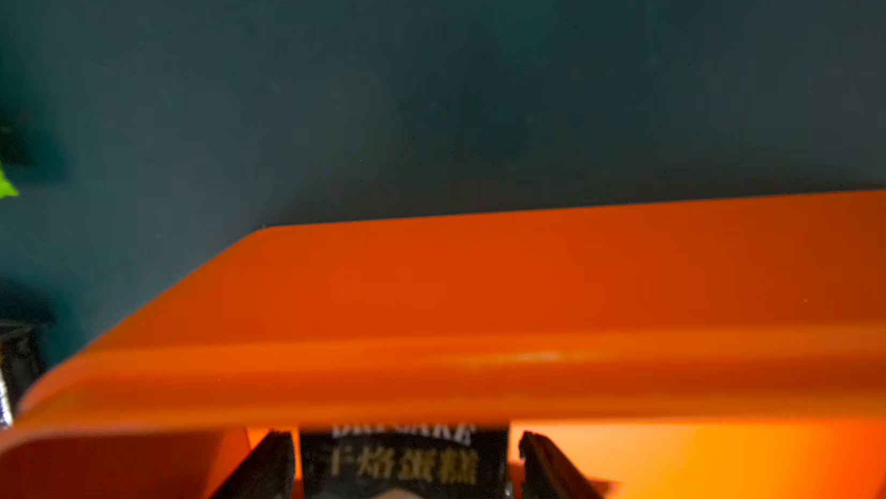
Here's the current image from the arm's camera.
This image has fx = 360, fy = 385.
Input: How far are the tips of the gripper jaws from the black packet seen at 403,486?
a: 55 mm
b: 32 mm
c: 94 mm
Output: b
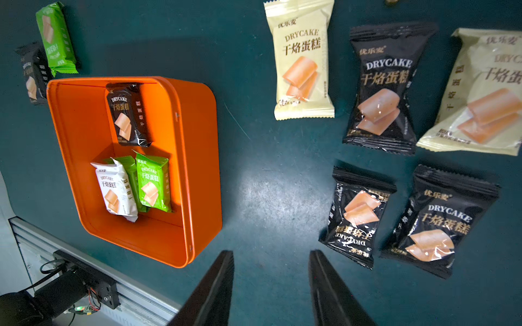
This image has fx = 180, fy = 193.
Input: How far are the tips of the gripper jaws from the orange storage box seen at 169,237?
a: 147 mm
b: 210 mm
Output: b
